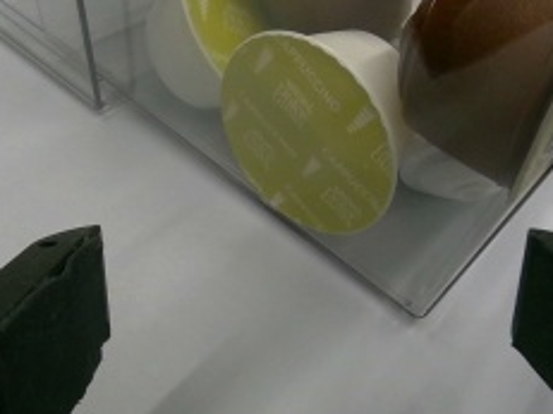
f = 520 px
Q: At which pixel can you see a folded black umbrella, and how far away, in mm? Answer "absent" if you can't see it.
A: absent
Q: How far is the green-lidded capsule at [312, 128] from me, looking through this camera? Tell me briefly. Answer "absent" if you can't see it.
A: Roughly 123 millimetres from the viewpoint.
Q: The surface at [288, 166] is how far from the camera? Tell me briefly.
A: I'd say 137 millimetres.
